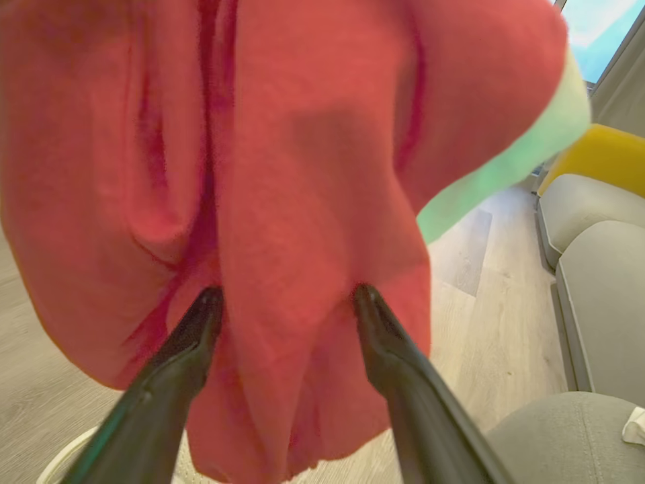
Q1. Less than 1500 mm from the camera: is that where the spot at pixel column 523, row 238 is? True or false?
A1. False.

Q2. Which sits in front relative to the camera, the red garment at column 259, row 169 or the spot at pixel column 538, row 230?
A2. The red garment at column 259, row 169.

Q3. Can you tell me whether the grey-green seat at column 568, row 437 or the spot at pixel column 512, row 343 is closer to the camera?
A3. The grey-green seat at column 568, row 437.

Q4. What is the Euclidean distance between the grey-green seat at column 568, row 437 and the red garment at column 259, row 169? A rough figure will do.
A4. 490 mm.

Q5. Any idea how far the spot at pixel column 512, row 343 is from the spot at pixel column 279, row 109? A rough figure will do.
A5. 1215 mm.

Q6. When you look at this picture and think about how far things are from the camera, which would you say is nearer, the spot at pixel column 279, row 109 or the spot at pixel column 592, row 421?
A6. The spot at pixel column 279, row 109.

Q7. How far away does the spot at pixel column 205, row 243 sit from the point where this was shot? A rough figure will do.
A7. 101 mm.

